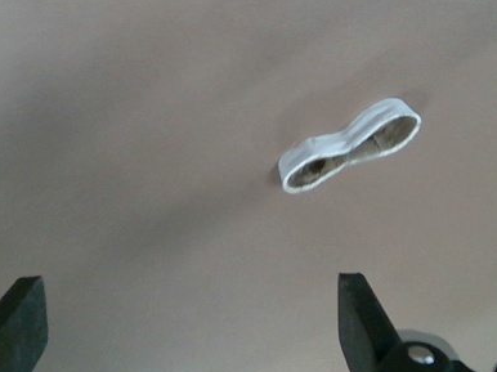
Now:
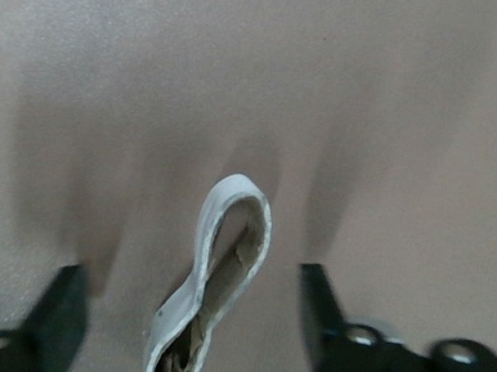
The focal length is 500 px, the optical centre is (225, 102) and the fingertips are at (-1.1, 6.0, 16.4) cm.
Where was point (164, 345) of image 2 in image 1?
[317, 158]
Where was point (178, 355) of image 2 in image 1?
[313, 167]
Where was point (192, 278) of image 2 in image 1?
[346, 134]
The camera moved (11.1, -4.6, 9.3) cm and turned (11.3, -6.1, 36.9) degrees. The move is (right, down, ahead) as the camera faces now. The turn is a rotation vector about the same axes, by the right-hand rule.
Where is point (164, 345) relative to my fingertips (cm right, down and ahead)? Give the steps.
Same point in image 1: (317, 158)
Lens distortion: small
With the camera's turn undone = (317, 158) rotated by (-11.3, 6.1, -36.9) degrees = (421, 168)
Shift in x = 421 - 164 = 257 px
Pixels from centre = 421 - 225 = 196 px
Depth = (focal length · move right - pixels from centre · move ahead) / shift = (500 · 11.1 - 196 · 9.3) / 257 = (5550 - 1822.8) / 257 = 3727.2 / 257 = 14.5 cm
Right of the camera = (x - centre x) · depth / focal length = (164 - 225) · 14.5 / 500 = -1.8 cm
Down from the camera = (y - centre y) · depth / focal length = (345 - 102) · 14.5 / 500 = 7.0 cm
Offset = (right, down, depth) - fingertips = (-1.8, 7.0, 14.5) - (-1.1, 6.0, 16.4) = (-0.7, 1.0, -1.9) cm
Between the fingers? yes
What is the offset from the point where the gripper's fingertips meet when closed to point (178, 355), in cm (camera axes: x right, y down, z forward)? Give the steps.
Same point in image 1: (313, 167)
Lens distortion: small
With the camera's turn undone = (313, 167) rotated by (-11.3, 6.1, -36.9) degrees = (424, 179)
Shift in x = 424 - 178 = 246 px
Pixels from centre = 424 - 225 = 199 px
Depth = (focal length · move right - pixels from centre · move ahead) / shift = (500 · 11.1 - 199 · 9.3) / 246 = (5550 - 1850.7) / 246 = 3699.3 / 246 = 15.0 cm
Right of the camera = (x - centre x) · depth / focal length = (178 - 225) · 15.0 / 500 = -1.4 cm
Down from the camera = (y - centre y) · depth / focal length = (355 - 102) · 15.0 / 500 = 7.6 cm
Offset = (right, down, depth) - fingertips = (-1.4, 7.6, 15.0) - (-1.1, 6.0, 16.4) = (-0.3, 1.6, -1.4) cm
Between the fingers? maybe
